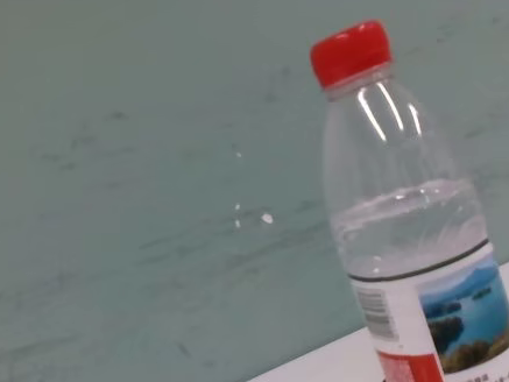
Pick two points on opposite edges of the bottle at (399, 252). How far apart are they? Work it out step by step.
Physical size ≈ 6.1 cm
Edges: (344, 267), (486, 230)
Apparent size = √((486 - 344)² + (267 - 230)²) = 147 px
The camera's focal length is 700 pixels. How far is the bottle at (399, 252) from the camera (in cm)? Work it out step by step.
Distance = focal length × physical size / apparent size = 700 × 6.1 / 147 = 29.0 cm
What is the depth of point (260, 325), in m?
0.599
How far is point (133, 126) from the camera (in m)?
0.546
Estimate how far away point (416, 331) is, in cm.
29.6
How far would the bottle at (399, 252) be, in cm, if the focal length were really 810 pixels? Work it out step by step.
Distance = focal length × physical size / apparent size = 810 × 6.1 / 147 = 33.6 cm
